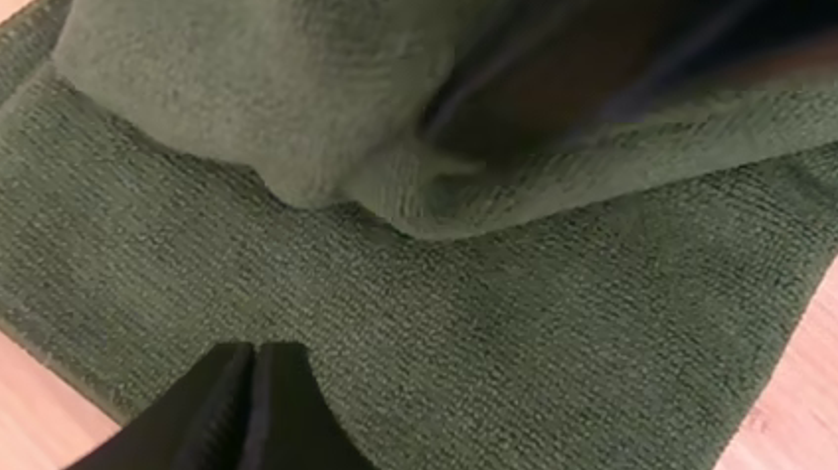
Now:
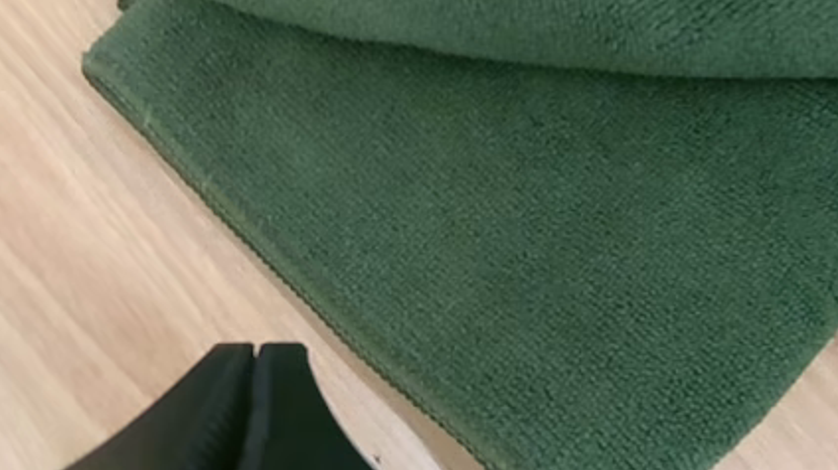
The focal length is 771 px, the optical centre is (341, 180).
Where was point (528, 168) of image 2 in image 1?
[401, 286]
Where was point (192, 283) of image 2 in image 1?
[60, 453]
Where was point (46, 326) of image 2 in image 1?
out of view
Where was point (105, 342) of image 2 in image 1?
out of view
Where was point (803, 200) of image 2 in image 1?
[696, 281]
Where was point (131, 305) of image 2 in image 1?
out of view
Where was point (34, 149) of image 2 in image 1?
out of view
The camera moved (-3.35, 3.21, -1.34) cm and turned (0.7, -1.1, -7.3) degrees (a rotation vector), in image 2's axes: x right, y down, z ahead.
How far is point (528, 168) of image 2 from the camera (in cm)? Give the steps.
Match in image 1: (401, 286)
Lens distortion: small
Without the rotation = (401, 286) rotated by (-0.7, 1.1, 7.3) degrees = (401, 303)
Parallax in y = 303 - 168 = 135 px
Pixels from centre = 303 - 180 = 123 px
Depth = (focal length × move down - pixels from centre × move ahead) / parallax = (771 × 3.21 - 123 × (-1.34)) / 135 = (2474.91 - (-164.82)) / 135 = 2639.73 / 135 = 19.6 cm
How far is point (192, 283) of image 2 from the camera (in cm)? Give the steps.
Match in image 1: (60, 453)
Lens distortion: small
Without the rotation = (60, 453) rotated by (-0.7, 1.1, 7.3) degrees = (43, 425)
Parallax in x = 43 - 192 = -149 px
Pixels from centre = 43 - 341 = -298 px
Depth = (focal length × move right - pixels from centre × move ahead) / parallax = (771 × (-3.35) - (-298) × (-1.34)) / (-149) = (-2582.85 - 399.32) / (-149) = -2982.17 / (-149) = 20.0 cm
